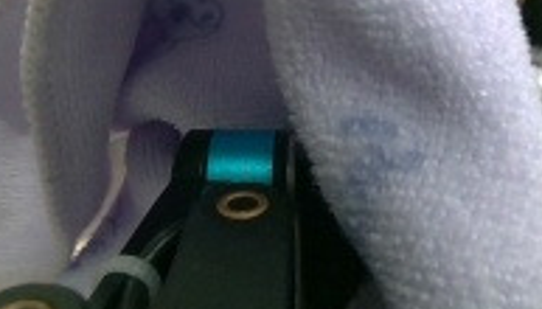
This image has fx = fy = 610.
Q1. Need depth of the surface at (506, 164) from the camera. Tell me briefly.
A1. 6.5 centimetres from the camera.

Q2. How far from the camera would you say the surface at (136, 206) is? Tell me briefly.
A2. It's about 11.0 centimetres away.

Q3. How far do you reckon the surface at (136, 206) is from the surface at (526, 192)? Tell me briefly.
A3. I'd say 6.8 centimetres.

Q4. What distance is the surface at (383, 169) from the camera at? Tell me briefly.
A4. Around 6.7 centimetres.

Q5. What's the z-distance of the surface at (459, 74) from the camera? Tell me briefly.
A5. That's 6.5 centimetres.

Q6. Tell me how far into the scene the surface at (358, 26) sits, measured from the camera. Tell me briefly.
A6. Approximately 6.8 centimetres.

